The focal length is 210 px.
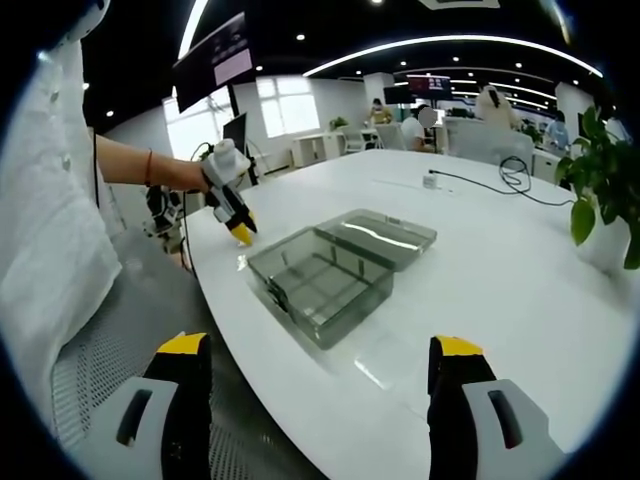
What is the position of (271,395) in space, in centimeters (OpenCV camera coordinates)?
(-4.7, 14.3, 15.9)

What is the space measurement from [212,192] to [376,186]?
45.4 cm

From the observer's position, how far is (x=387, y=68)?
4.011 m

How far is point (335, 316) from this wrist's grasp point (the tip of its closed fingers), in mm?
54

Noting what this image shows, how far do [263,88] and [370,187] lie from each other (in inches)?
212.41

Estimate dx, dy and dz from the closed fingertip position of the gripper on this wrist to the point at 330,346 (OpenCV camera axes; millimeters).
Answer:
(6, 43, 73)

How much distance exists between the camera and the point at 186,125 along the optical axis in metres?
3.501

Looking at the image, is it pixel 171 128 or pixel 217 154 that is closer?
pixel 217 154

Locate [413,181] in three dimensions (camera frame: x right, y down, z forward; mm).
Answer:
(292, -199, 603)

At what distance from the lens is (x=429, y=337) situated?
183mm

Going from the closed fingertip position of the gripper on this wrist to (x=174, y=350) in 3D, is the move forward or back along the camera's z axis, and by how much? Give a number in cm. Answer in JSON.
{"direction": "back", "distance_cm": 4.7}

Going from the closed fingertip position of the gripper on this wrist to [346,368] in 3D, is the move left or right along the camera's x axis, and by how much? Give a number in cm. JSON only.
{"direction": "right", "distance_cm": 2.0}

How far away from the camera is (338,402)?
14.7 centimetres

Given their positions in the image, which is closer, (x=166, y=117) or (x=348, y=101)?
(x=166, y=117)

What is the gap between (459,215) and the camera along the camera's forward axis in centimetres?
38.1

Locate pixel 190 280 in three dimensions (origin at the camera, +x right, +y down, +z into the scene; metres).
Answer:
(-0.240, 0.067, 0.333)

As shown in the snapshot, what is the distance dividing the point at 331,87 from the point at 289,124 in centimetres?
188.1

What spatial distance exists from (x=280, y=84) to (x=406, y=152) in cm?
510.8

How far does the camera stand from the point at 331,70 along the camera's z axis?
14.617 ft

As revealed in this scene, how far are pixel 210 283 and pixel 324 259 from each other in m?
0.202

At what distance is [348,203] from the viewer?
20.46 inches

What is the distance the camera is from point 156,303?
7.84 inches

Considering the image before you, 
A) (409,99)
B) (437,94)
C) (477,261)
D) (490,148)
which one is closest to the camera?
(477,261)

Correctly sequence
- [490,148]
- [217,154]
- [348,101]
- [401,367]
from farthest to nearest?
[348,101] > [490,148] > [217,154] > [401,367]

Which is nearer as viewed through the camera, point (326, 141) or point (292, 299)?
point (292, 299)

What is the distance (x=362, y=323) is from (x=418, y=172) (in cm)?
66.4

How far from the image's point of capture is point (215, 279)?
0.335 metres
